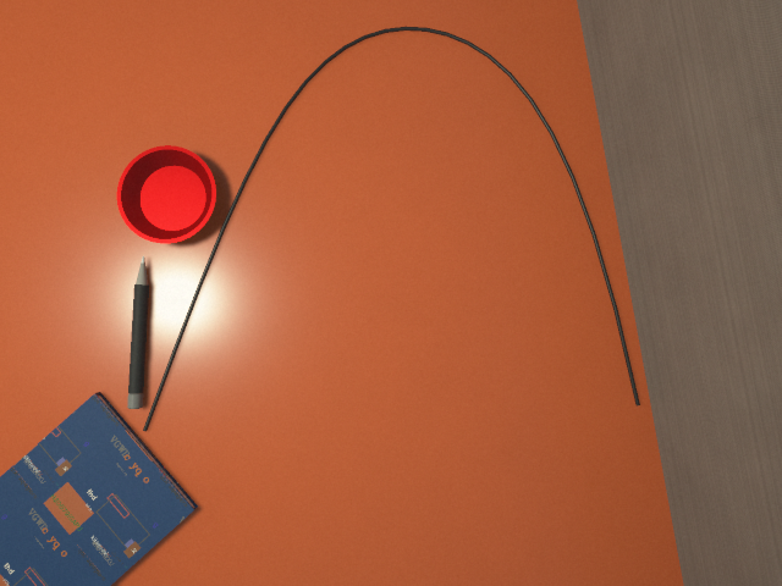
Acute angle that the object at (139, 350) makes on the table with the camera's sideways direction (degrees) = 89
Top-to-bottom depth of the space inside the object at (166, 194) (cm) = 1.4
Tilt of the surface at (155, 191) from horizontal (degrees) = 0
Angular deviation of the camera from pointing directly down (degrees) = 4
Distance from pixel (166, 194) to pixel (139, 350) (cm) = 14.3
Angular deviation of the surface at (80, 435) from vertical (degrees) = 90
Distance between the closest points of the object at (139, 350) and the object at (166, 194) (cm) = 1.9
